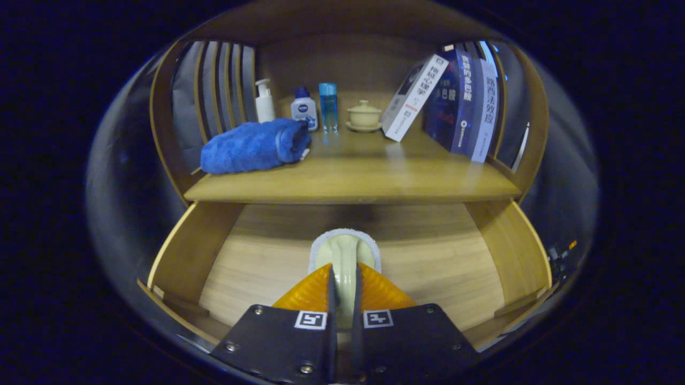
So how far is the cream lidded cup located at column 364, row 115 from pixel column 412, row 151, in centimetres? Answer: About 14.7 centimetres.
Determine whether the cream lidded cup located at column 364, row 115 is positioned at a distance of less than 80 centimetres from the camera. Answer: Yes.
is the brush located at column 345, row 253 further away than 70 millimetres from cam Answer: Yes.
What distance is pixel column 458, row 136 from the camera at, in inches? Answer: About 10.2 inches.
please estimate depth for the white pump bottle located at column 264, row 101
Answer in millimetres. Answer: About 325 millimetres.
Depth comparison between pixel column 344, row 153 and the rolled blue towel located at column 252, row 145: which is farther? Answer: Pixel column 344, row 153.
